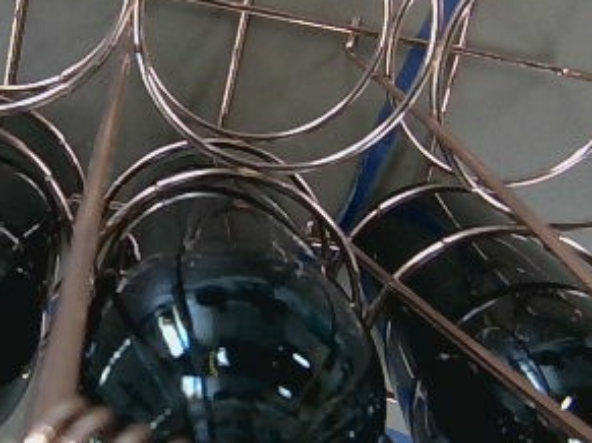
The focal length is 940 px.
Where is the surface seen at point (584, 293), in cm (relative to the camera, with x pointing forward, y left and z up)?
(29.1, -8.4, -2.1)

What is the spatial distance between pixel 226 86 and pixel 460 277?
131mm

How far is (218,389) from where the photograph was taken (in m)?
0.180

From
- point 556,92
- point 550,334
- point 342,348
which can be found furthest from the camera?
point 556,92

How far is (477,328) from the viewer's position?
0.274 m

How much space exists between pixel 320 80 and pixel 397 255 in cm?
8.9

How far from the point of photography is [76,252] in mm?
190

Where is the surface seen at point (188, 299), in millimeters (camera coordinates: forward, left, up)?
(194, 22, -16)

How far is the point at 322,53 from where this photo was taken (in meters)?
0.381

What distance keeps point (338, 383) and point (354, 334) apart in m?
0.016

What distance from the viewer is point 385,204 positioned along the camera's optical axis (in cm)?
37.2

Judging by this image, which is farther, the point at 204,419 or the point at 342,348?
the point at 342,348

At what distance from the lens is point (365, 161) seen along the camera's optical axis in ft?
1.292

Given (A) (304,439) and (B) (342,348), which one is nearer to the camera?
(A) (304,439)

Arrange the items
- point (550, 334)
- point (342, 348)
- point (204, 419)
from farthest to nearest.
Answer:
point (550, 334)
point (342, 348)
point (204, 419)

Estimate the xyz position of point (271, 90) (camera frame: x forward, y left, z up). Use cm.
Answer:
(38.2, 1.0, 5.3)

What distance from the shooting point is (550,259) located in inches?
12.25

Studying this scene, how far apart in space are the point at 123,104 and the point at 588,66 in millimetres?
192

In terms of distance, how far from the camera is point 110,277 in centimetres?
22.6

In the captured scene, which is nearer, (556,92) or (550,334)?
(550,334)

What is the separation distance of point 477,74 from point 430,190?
57 millimetres

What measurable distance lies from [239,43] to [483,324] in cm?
15.9

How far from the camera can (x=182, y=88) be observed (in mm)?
377
